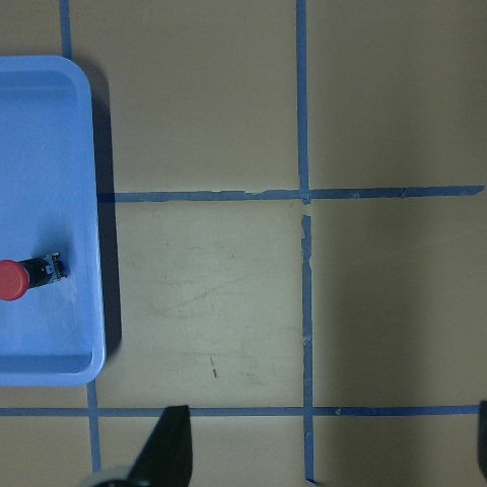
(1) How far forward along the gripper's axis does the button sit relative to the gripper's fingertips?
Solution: 0.273 m
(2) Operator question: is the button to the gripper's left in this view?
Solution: yes
